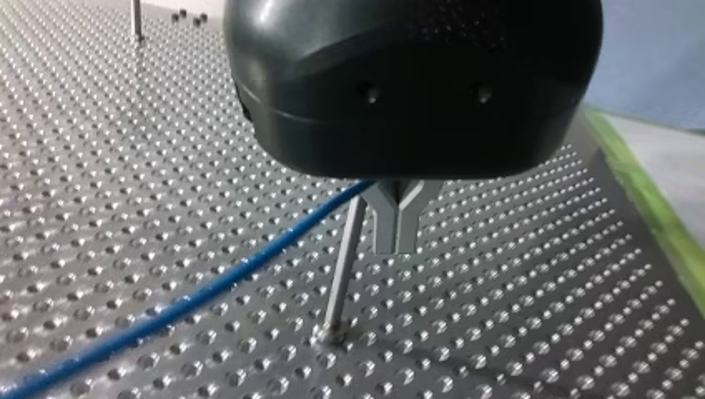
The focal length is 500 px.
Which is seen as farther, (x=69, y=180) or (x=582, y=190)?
(x=582, y=190)

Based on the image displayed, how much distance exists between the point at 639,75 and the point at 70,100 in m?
0.736

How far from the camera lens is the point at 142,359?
0.761 ft

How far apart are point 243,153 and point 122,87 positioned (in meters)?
0.155

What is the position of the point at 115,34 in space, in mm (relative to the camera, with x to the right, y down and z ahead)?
(-284, -212, 593)

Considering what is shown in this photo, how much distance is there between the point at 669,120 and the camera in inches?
30.25

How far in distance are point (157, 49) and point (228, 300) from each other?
0.416 m

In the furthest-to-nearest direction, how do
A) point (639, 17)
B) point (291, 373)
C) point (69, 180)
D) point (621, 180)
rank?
point (639, 17), point (621, 180), point (69, 180), point (291, 373)

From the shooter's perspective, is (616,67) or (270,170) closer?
(270,170)

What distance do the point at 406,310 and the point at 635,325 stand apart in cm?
15.4

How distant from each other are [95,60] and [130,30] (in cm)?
11.9

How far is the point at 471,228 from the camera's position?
0.385 metres

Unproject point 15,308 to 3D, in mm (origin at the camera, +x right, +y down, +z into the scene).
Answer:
(-164, 45, 242)

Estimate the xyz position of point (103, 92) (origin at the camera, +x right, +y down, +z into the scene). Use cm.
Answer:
(-23.1, -11.2, 46.1)

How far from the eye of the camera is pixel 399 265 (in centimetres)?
32.9

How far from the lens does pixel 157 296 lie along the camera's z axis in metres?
0.266

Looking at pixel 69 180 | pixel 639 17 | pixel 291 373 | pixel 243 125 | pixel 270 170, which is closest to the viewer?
pixel 291 373

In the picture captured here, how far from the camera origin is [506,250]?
0.369m

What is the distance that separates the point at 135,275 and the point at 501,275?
0.747ft

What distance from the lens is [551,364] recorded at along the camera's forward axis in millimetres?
280

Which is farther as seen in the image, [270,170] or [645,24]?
[645,24]

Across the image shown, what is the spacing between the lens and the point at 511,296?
1.065 feet

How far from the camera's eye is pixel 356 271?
1.035ft
